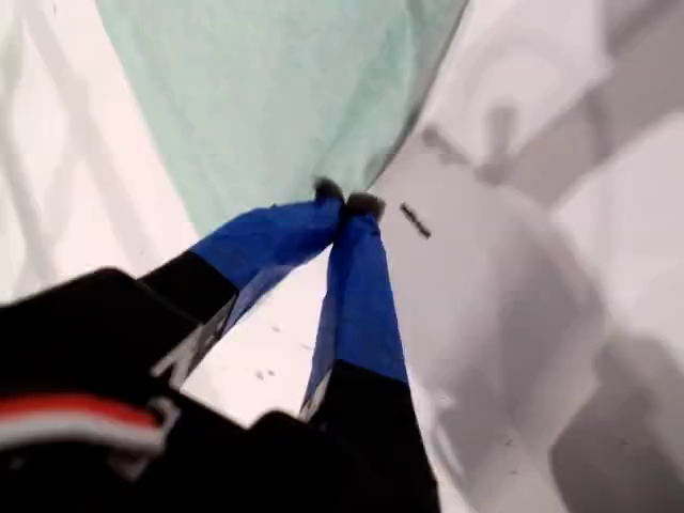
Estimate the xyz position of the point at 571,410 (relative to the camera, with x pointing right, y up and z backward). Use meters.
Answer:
(0.070, -0.046, -0.158)

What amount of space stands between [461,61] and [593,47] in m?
0.04

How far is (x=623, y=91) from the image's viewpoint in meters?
0.13

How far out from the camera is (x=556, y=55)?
0.461 ft

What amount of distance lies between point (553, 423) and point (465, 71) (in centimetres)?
11.1

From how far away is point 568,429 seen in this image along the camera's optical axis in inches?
6.30

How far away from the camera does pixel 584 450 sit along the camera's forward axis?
158mm

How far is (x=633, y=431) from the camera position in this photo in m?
0.15

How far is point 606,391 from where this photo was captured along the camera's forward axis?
0.15 metres

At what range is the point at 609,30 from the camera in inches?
5.17

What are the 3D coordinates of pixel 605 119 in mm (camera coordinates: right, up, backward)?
(69, 36, -137)

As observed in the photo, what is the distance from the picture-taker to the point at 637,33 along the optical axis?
5.04 inches

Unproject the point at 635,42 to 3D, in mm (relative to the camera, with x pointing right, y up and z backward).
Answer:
(72, 52, -129)

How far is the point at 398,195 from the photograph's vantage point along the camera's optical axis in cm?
17.9

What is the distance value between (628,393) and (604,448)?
0.02m
